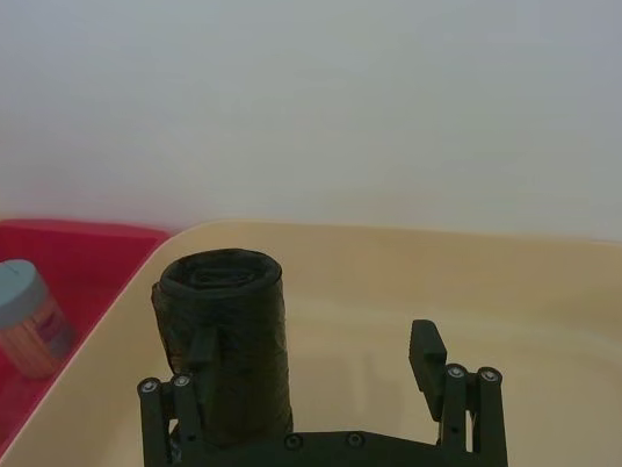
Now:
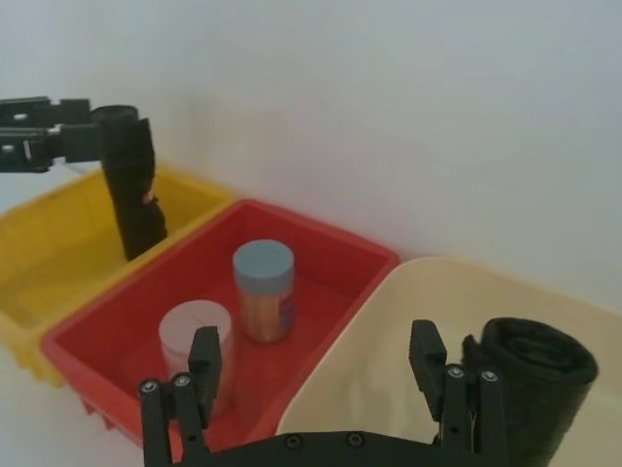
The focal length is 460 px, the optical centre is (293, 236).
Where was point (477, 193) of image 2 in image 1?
[213, 142]
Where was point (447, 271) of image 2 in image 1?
[221, 234]
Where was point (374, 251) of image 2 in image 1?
[141, 237]
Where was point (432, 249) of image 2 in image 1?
[202, 215]
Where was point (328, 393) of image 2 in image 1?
[94, 413]
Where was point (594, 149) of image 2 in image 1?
[292, 61]
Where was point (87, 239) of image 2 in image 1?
out of view
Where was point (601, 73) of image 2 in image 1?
out of view
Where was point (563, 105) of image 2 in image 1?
[244, 21]
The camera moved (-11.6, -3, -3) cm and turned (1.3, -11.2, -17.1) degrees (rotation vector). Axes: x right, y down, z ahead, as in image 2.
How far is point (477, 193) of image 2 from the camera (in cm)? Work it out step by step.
Same point in image 1: (213, 142)
Lens distortion: small
With the camera's turn undone = (213, 142) rotated by (-1.3, 11.2, 17.1) degrees = (332, 148)
Parallax in x = 332 − 477 = -145 px
Pixels from centre = 332 − 293 = 39 px
Depth = (focal length × move right − pixels from centre × move ahead) / parallax = (460 × (-11.6) − 39 × (-3)) / (-145) = (-5336 − (-117)) / (-145) = -5219 / (-145) = 36.0 cm
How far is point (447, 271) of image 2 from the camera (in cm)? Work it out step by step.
Same point in image 1: (221, 234)
Lens distortion: small
With the camera's turn undone = (221, 234) rotated by (-1.3, 11.2, 17.1) degrees = (312, 237)
Parallax in x = 312 − 447 = -135 px
Pixels from centre = 312 − 293 = 19 px
Depth = (focal length × move right − pixels from centre × move ahead) / parallax = (460 × (-11.6) − 19 × (-3)) / (-135) = (-5336 − (-57)) / (-135) = -5279 / (-135) = 39.1 cm
